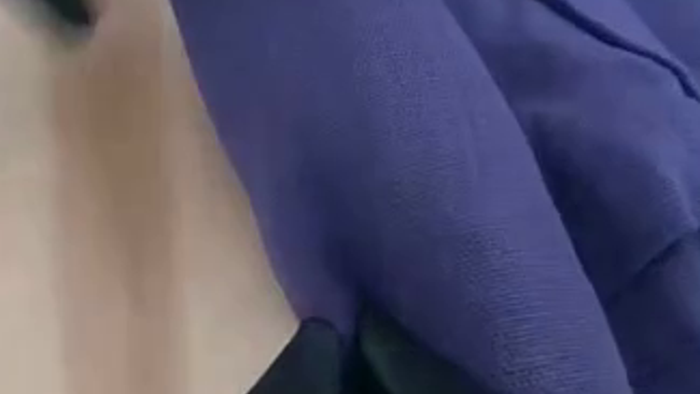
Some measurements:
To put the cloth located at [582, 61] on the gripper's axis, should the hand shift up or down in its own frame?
up

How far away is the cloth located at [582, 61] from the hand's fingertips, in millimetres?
~63 millimetres

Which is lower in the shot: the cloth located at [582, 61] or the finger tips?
the finger tips

